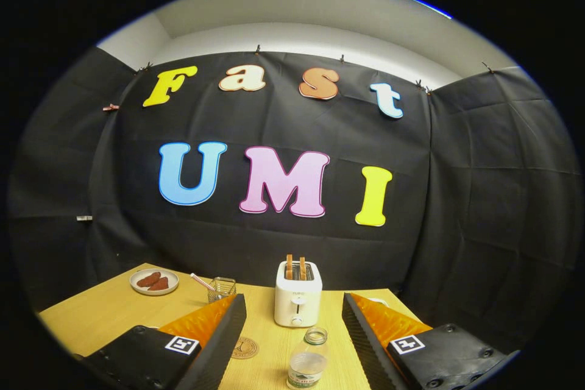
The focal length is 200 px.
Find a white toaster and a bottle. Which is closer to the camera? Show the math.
White toaster: pixel (298, 292), depth ≈ 47.5 cm
Bottle: pixel (309, 353), depth ≈ 23.4 cm
Comparison: 23.4 < 47.5
Answer: bottle
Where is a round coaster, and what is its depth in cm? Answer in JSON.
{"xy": [247, 347], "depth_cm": 37.8}
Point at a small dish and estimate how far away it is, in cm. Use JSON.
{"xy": [144, 273], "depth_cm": 61.8}
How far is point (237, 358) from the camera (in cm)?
32.9
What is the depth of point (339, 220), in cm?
82.1
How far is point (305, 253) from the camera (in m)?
0.82
